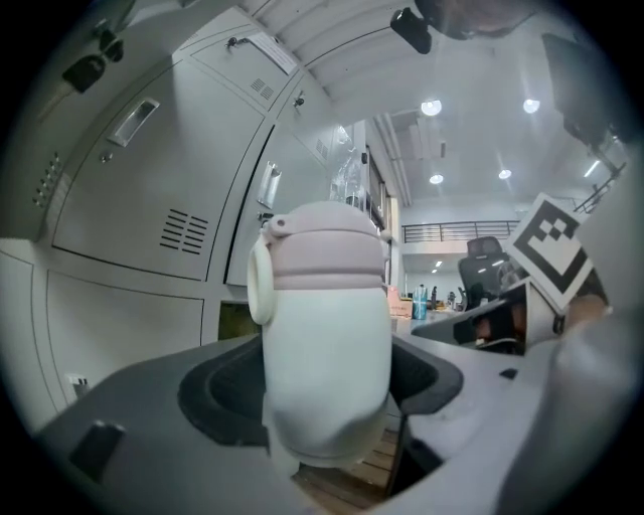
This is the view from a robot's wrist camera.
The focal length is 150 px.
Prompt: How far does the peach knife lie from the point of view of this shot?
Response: I don't see any peach knife in this image.

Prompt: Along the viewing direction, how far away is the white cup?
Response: ~5.7 centimeters

